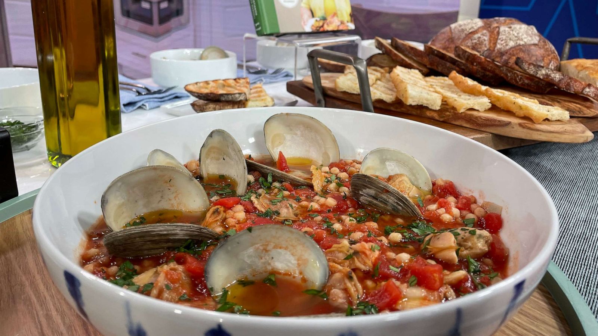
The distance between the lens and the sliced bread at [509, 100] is 791 mm.
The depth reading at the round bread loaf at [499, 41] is 1031 mm.
